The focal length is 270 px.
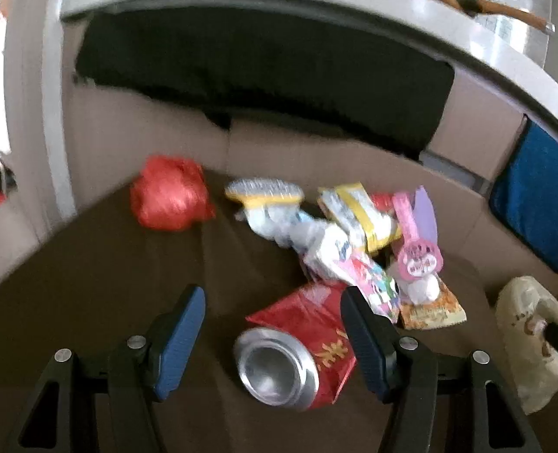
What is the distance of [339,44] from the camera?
0.917 feet

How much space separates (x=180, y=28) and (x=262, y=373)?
0.441 meters

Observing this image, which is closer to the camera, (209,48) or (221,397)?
(221,397)

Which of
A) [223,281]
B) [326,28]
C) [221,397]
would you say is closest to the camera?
[221,397]

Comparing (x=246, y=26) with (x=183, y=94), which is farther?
(x=183, y=94)

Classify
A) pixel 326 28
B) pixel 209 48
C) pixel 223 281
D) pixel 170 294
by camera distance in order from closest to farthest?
pixel 170 294 → pixel 223 281 → pixel 326 28 → pixel 209 48

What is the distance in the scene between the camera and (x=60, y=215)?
572 mm

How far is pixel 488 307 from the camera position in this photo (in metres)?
0.302

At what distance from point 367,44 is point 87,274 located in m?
0.413

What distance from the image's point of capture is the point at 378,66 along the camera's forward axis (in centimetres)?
28.2

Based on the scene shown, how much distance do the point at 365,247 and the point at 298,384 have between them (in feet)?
0.570

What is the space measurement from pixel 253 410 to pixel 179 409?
5.2cm

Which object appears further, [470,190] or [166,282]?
[470,190]

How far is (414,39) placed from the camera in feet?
0.856

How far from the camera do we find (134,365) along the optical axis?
61 mm

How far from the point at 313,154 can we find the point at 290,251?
0.534 ft

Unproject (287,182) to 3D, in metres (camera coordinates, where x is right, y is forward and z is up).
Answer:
(0.013, 0.423, 0.071)

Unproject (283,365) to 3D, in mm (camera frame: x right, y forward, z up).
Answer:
(3, 147, -85)

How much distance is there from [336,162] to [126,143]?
41.3 cm

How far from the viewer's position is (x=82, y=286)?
0.189 m

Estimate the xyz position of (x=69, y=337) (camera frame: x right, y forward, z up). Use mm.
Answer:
(-164, 148, -90)

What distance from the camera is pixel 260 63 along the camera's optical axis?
310mm

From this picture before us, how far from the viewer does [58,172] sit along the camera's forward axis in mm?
524
